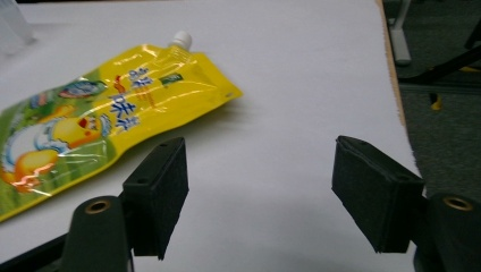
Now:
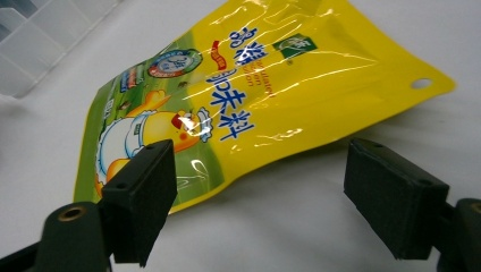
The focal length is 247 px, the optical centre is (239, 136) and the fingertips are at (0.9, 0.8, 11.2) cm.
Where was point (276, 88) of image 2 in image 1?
[156, 102]
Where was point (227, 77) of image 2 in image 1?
[123, 95]
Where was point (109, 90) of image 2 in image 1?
[16, 108]
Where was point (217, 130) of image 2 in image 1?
[114, 128]
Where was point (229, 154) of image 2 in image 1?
[121, 141]
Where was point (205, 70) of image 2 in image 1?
[108, 93]
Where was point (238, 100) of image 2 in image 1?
[130, 109]
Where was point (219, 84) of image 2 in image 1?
[117, 99]
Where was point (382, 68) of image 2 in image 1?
[217, 90]
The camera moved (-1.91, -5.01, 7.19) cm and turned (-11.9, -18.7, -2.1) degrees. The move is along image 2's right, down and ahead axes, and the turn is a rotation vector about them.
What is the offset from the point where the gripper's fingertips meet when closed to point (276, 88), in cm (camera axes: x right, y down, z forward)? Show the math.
Same point in image 1: (156, 102)
Lens distortion: small
Without the rotation = (156, 102) rotated by (11.9, 18.7, 2.1) degrees = (240, 49)
Parallax in y = 49 - 88 = -39 px
Pixels from centre = 49 - 136 = -87 px
Depth = (focal length * move down - pixels from centre * move ahead) / parallax = (247 * (-5.01) - (-87) * 7.19) / (-39) = (-1237.47 - (-625.53)) / (-39) = -611.94 / (-39) = 15.7 cm
Right of the camera = (x - centre x) * depth / focal length = (276 - 239) * 15.7 / 247 = 2.4 cm
Down from the camera = (y - centre y) * depth / focal length = (88 - 136) * 15.7 / 247 = -3.1 cm
From the fingertips = (right, down, depth) - fingertips = (2.4, -3.1, 15.7) - (0.9, 0.8, 11.2) = (1.5, -3.9, 4.5) cm
If I closed now, would that point be between the fingertips? no
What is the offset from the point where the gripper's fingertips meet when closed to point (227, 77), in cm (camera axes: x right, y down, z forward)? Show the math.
Same point in image 1: (123, 95)
Lens distortion: small
Without the rotation = (123, 95) rotated by (11.9, 18.7, 2.1) degrees = (210, 43)
Parallax in y = 43 - 77 = -34 px
Pixels from centre = 43 - 136 = -93 px
Depth = (focal length * move down - pixels from centre * move ahead) / parallax = (247 * (-5.01) - (-93) * 7.19) / (-34) = (-1237.47 - (-668.67)) / (-34) = -568.8 / (-34) = 16.7 cm
Right of the camera = (x - centre x) * depth / focal length = (227 - 239) * 16.7 / 247 = -0.8 cm
Down from the camera = (y - centre y) * depth / focal length = (77 - 136) * 16.7 / 247 = -4.0 cm
From the fingertips = (right, down, depth) - fingertips = (-0.8, -4.0, 16.7) - (0.9, 0.8, 11.2) = (-1.7, -4.8, 5.5) cm
If I closed now, would that point be between the fingertips? no
